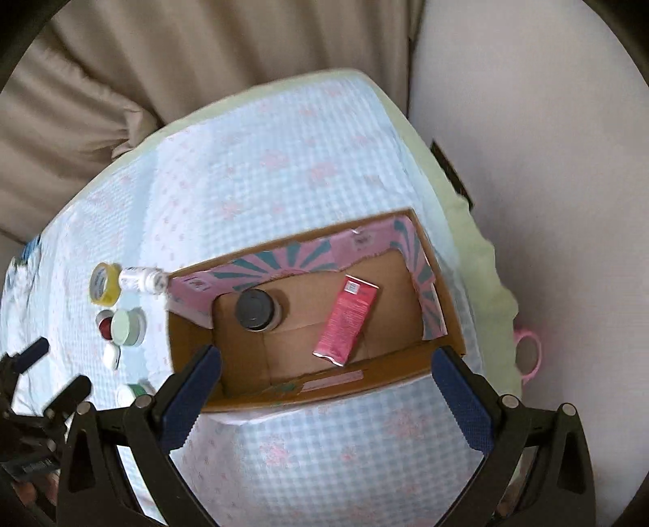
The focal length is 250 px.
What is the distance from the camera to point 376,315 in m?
0.32

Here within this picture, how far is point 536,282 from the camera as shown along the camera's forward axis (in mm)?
363

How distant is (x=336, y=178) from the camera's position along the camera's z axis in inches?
15.32

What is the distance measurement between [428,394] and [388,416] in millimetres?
60

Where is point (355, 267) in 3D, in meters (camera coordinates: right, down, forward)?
(0.043, -0.013, 0.340)

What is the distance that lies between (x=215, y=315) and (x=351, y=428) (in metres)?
0.25

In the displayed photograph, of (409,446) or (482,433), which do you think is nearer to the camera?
(482,433)

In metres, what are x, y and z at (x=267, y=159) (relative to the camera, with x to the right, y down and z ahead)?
(-0.108, -0.223, 0.423)

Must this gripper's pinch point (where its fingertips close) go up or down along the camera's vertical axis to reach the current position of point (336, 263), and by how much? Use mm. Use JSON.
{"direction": "up", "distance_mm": 54}

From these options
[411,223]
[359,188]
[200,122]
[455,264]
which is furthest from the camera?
[200,122]

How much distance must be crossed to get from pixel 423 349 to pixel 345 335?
9.2 cm

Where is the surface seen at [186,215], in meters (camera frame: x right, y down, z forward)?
(-0.267, -0.118, 0.418)

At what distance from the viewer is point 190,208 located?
421 mm

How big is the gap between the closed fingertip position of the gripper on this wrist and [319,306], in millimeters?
206

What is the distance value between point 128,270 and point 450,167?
0.81 meters

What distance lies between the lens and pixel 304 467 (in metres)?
0.27

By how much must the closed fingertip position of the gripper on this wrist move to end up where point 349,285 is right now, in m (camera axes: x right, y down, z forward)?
(0.029, -0.027, 0.166)

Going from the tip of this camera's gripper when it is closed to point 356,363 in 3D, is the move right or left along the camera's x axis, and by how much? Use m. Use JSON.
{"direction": "right", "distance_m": 0.039}

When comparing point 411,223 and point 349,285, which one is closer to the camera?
point 411,223

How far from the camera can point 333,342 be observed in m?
0.28

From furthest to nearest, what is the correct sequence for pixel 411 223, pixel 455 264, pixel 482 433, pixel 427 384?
pixel 455 264, pixel 427 384, pixel 411 223, pixel 482 433

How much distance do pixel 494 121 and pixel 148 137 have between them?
0.94m

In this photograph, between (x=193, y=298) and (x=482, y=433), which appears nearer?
(x=482, y=433)

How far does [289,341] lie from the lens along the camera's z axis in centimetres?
32.8

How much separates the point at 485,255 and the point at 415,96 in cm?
58.9

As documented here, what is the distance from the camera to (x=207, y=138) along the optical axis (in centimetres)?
47.4

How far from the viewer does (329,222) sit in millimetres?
370
